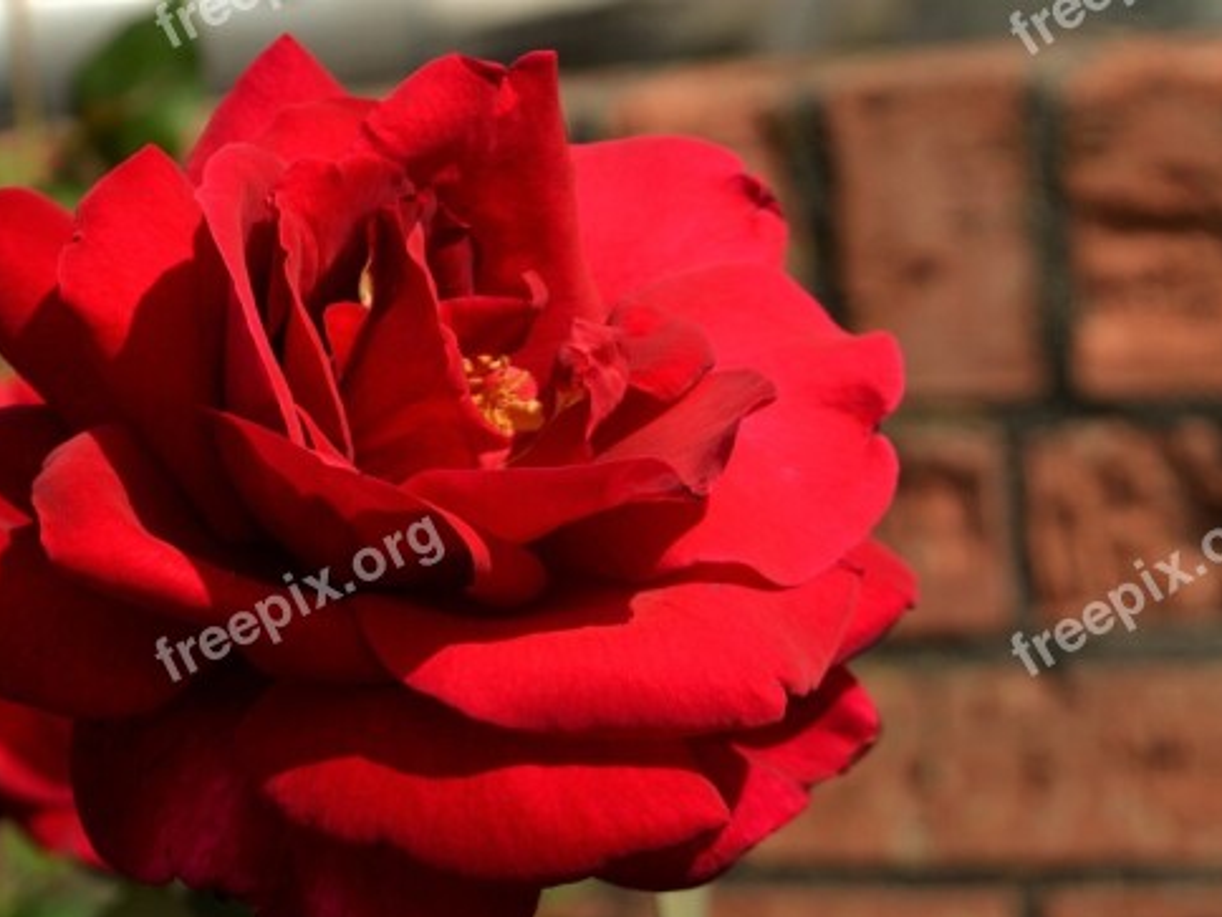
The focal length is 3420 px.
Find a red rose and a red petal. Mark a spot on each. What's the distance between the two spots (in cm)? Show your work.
Red rose: at (369, 428), depth: about 35.6 cm
Red petal: at (622, 655), depth: about 33.3 cm
Offset across the image: about 3.4 cm
Depth offset = 35.6 - 33.3 = 2.3 cm
Total distance = sqrt(offset across the image^2 + depth offset^2) = sqrt(3.4^2 + 2.3^2) = 4.1 cm
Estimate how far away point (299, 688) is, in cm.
34.5
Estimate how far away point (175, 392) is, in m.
0.35
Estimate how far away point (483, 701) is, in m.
0.33
